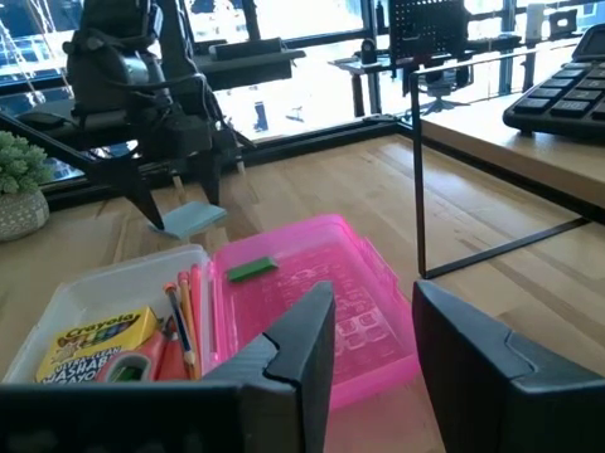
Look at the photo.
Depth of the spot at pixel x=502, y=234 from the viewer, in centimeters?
Approx. 41 centimeters.
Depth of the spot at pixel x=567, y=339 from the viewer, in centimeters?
Approx. 27 centimeters.
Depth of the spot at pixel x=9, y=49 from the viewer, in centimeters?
Approx. 317 centimeters.
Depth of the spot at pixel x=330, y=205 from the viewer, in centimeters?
Approx. 54 centimeters.
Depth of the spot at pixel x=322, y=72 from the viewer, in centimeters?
Approx. 323 centimeters.
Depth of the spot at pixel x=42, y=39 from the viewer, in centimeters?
Approx. 320 centimeters.
